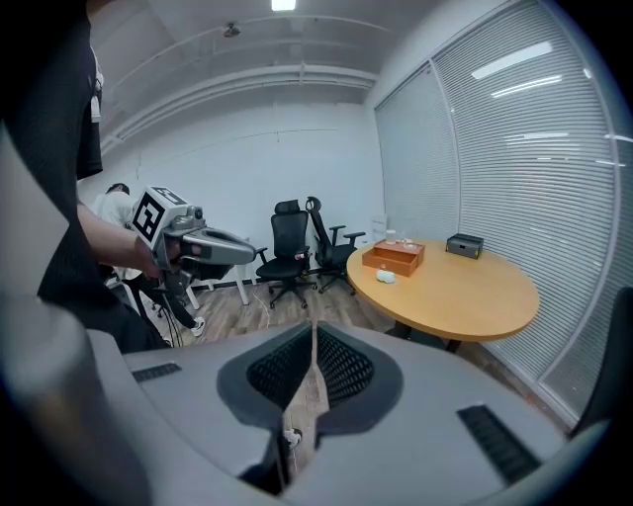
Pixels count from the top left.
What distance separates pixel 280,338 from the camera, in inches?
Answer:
Roughly 3.1 in.
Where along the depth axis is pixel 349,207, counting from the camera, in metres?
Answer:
The camera is 2.054 m from pixel 349,207.
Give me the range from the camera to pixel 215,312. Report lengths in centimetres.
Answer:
153.2 cm, roughly.
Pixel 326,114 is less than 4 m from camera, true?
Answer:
yes
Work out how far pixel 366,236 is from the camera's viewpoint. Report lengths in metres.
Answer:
Pixel 366,236 sits about 2.204 m away.
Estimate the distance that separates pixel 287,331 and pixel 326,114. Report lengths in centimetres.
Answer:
I'd say 263.0 cm.
